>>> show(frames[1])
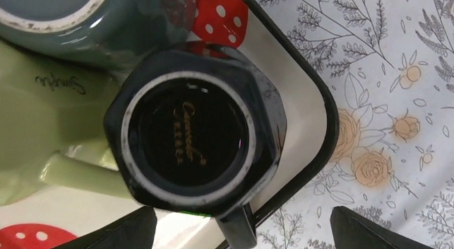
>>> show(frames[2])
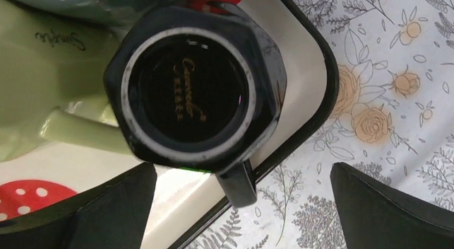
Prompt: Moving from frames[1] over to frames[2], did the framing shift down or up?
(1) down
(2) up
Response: 1

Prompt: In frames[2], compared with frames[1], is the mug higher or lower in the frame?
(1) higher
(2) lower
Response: 1

